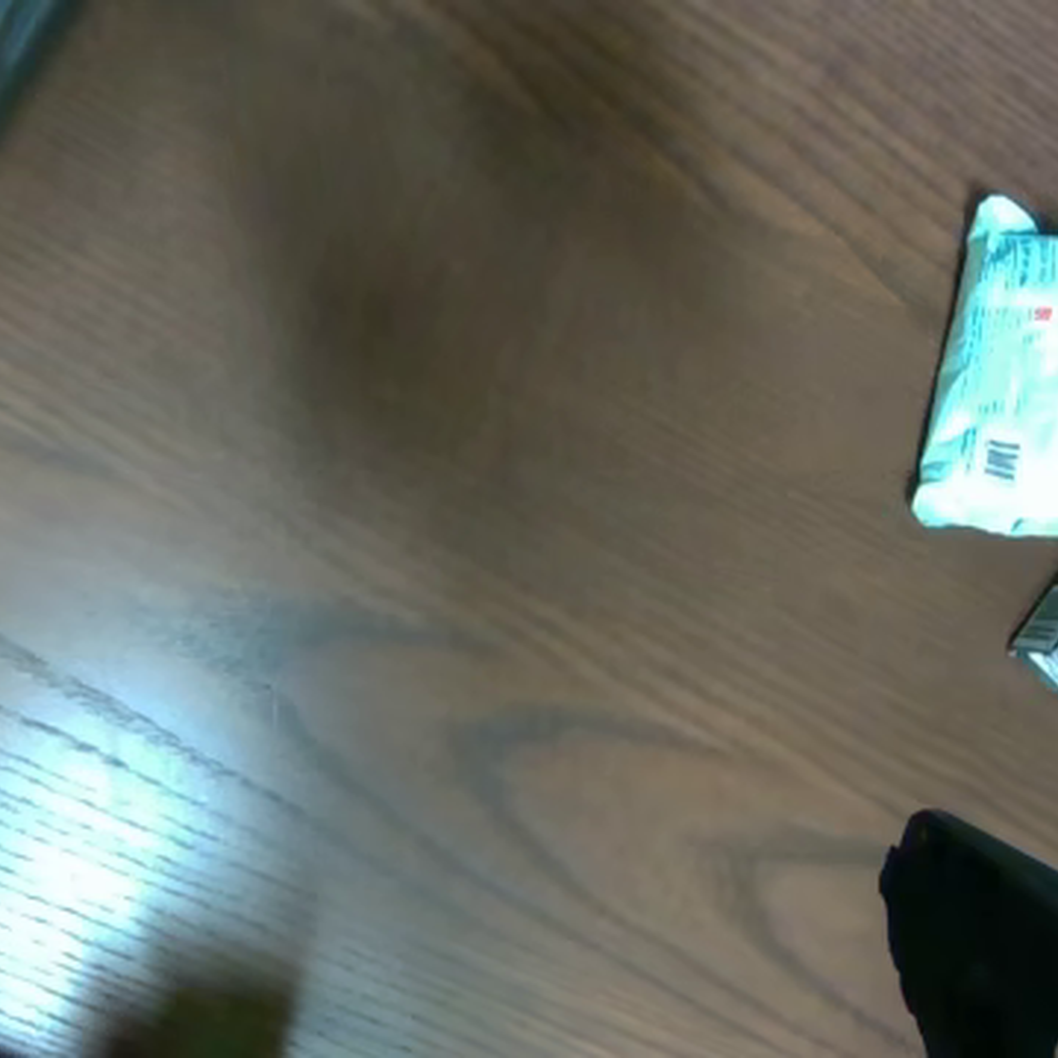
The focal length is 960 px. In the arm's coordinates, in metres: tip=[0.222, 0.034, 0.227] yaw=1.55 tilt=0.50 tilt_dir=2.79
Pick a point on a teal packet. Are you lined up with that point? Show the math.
Teal packet: pixel (1035, 407)
Spot straight below the gripper: (293, 634)
Gap right in the image ~ 0.261 m
Gap up in the image ~ 0.083 m
Image right, in the arm's axes = (cos(yaw), sin(yaw)) = (cos(1.55), sin(1.55)) = (0.021, 1.000)
Image up, in the arm's axes = (-sin(yaw), cos(yaw)) = (-1.000, 0.021)
Move = gap right * image right + gap up * image up = 0.261 * (0.021, 1.000) + 0.083 * (-1.000, 0.021) = (-0.078, 0.263) m
New position = tip + move = (0.222, 0.034) + (-0.078, 0.263) = (0.144, 0.297) m
Length of the move = sqrt((-0.078)**2 + 0.263**2) = 0.274 m
Lined up (within 0.02 m)? 0.274 >= 0.02, so no
